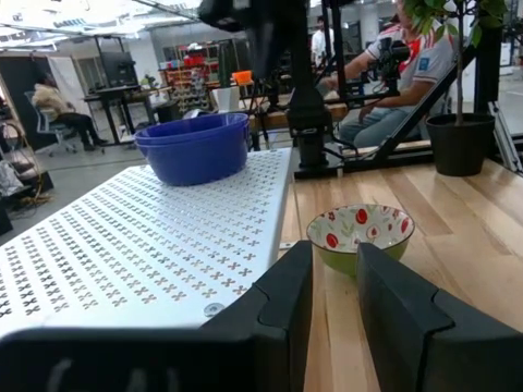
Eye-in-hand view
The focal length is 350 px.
- the blue bowl seen at [195, 161] side relative to gripper (left/right): Left.
- required lateral move for the patterned bowl seen at [375, 223]: Right.
